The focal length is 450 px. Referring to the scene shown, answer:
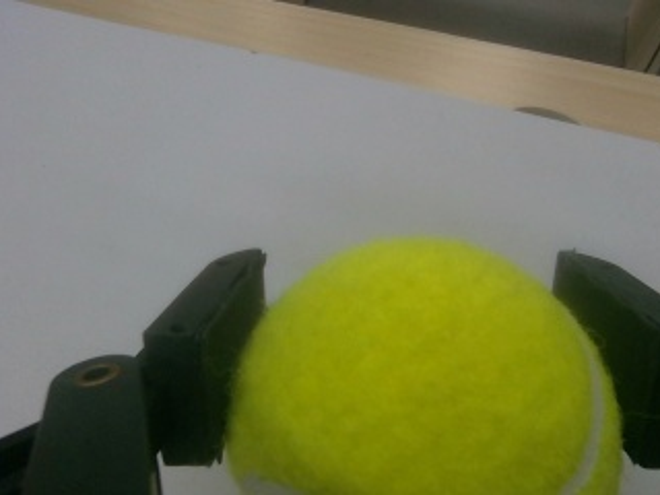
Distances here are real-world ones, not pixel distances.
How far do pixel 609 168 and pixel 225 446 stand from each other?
0.606 feet

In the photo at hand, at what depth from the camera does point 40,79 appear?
9.15 inches

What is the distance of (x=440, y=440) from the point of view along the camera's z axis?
0.205 ft

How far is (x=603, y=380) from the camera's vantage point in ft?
0.231

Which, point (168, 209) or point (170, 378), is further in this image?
point (168, 209)

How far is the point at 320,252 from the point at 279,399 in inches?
3.68

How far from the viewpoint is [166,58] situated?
24.1 cm

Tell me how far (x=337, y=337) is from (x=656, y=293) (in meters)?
0.057

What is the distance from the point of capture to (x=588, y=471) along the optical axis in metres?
0.062

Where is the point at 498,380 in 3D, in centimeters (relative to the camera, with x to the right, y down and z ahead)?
(2.5, 2.0, 6.5)

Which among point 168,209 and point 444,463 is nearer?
point 444,463

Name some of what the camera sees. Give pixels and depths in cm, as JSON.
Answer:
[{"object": "yellow tennis ball", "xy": [425, 372], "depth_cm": 6.7}]

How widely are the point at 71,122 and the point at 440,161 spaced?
166mm

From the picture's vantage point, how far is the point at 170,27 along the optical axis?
298 mm

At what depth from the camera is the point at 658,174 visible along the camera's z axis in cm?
17.9

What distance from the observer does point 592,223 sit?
16.5cm

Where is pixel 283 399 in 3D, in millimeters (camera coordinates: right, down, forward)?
(-7, 24, 71)

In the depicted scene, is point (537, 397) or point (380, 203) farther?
point (380, 203)
